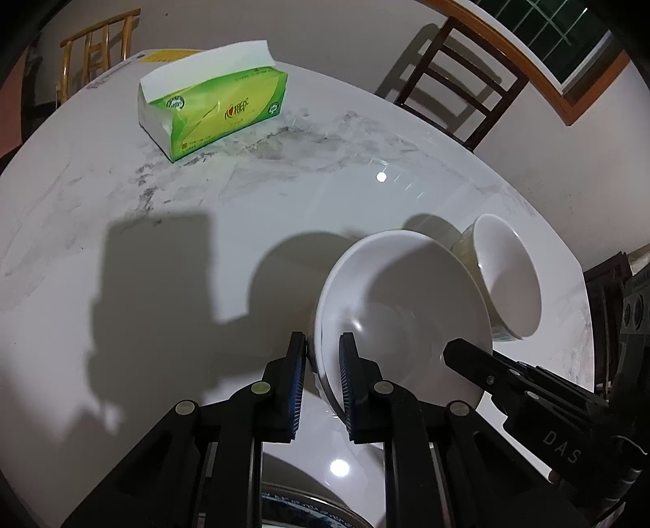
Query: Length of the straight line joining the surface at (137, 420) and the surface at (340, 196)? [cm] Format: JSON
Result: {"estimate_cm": 23.7}
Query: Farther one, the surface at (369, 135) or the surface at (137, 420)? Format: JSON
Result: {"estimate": "surface at (369, 135)"}
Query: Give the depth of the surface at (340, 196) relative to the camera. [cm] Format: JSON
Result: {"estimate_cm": 21.5}
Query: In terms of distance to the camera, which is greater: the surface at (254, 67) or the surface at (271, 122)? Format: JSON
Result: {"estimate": "surface at (271, 122)"}
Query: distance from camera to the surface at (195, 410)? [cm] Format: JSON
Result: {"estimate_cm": 6.4}
